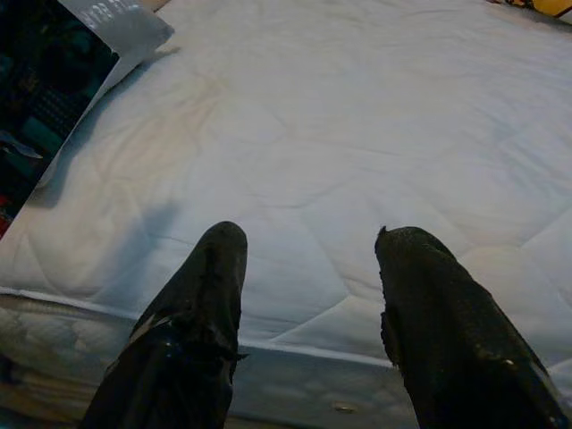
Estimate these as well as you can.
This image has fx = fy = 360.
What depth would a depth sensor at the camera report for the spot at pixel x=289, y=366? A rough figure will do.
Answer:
0.36 m
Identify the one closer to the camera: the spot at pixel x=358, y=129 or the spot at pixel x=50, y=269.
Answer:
The spot at pixel x=50, y=269
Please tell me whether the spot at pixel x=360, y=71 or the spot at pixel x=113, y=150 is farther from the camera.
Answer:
The spot at pixel x=360, y=71
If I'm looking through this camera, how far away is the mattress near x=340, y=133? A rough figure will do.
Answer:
0.43 m
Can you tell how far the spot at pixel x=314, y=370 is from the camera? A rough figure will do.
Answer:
0.35 m
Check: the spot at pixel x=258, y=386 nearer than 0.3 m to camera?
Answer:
No
